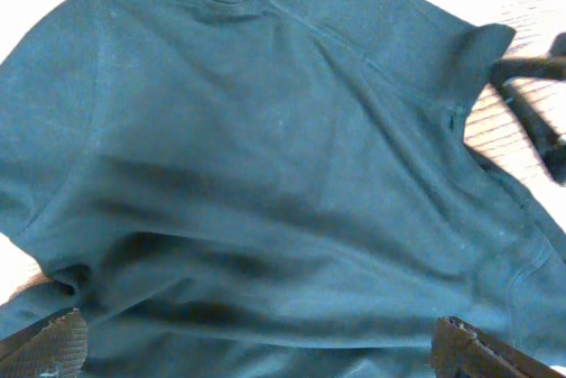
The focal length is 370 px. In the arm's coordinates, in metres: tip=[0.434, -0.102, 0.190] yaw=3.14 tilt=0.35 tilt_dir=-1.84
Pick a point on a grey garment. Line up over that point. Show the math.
Grey garment: at (204, 145)
Where the gripper would land: (236, 215)
Gap right in the picture ≈ -0.024 m
Gap up in the picture ≈ 0.053 m
Picture right, in the arm's axes = (cos(yaw), sin(yaw)) = (cos(3.14), sin(3.14)) = (-1.000, 0.002)
Picture up, in the arm's axes = (-sin(yaw), cos(yaw)) = (-0.002, -1.000)
Move = gap right × picture right + gap up × picture up = -0.024 × (-1.000, 0.002) + 0.053 × (-0.002, -1.000) = (0.024, -0.053) m
Goal = tip + move = (0.434, -0.102) + (0.024, -0.053) = (0.458, -0.155) m
Length of the move = √(0.024² + (-0.053)²) = 0.058 m
Lined up already (within 0.02 m)? 0.058 ≥ 0.02, so no
